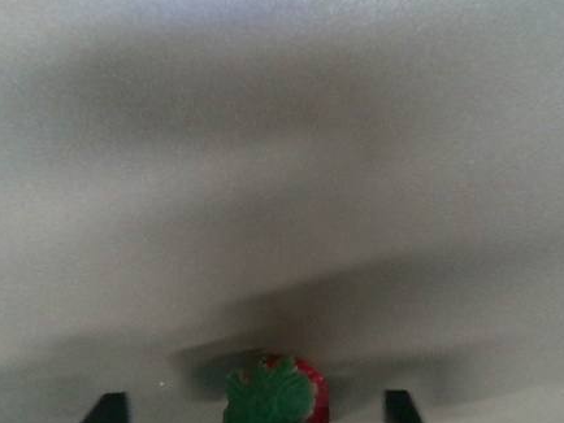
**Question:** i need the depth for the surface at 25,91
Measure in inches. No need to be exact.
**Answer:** Maybe 5 inches.

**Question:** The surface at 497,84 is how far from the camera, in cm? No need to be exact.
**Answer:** 12 centimetres.

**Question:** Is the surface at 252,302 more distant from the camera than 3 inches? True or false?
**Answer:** true

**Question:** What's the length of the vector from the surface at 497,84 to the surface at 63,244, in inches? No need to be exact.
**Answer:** Roughly 5 inches in a straight line.

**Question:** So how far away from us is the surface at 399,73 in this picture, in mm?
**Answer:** 124 millimetres.

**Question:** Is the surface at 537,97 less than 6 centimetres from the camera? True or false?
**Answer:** false

